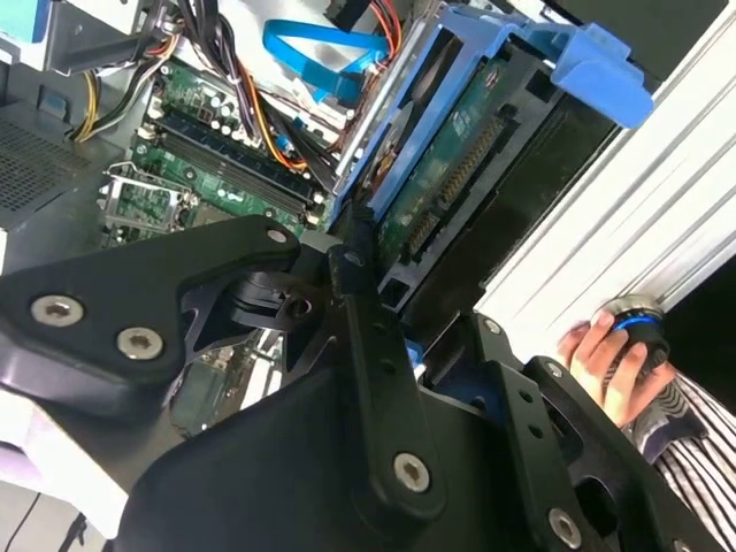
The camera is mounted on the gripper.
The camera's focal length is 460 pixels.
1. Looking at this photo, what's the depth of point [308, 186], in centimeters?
38.7cm.
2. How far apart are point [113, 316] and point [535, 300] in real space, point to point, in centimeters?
About 46.7cm.
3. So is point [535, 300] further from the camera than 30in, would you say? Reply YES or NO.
NO
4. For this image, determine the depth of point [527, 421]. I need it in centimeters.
About 8.8cm from the camera.
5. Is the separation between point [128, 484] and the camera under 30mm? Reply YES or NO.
NO
